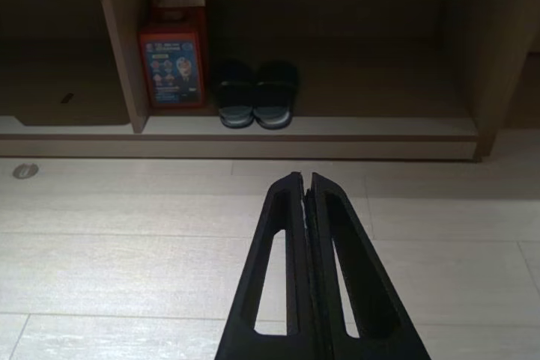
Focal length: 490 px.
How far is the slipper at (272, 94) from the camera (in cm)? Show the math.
Actual size ~ 9.9 cm
Edge pixels: (254, 92), (294, 97)
Apparent size = sqrt((294 - 254)**2 + (97 - 92)**2) = 40 px
Distance from the camera = focal length * actual size / apparent size = 490 * 9.9 / 40 = 121.3 cm
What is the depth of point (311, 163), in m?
1.163
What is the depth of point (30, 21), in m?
1.477
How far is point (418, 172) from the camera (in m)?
1.138
